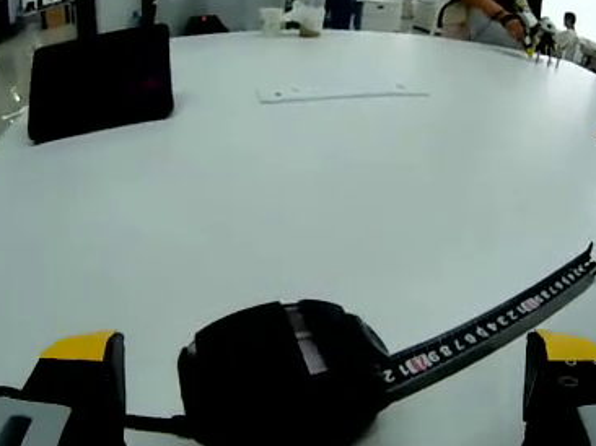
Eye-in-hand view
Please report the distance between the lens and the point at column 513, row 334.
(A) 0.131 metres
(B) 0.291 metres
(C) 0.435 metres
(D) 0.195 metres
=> (D)
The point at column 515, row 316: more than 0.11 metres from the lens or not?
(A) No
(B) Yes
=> (B)
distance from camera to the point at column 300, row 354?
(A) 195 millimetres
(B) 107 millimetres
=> (B)
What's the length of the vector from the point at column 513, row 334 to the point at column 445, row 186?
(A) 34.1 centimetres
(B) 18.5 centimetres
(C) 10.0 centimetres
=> (B)
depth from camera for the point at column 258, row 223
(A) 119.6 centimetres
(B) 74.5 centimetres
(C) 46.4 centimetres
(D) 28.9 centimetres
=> (D)
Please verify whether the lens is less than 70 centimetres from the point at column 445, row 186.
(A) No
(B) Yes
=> (B)
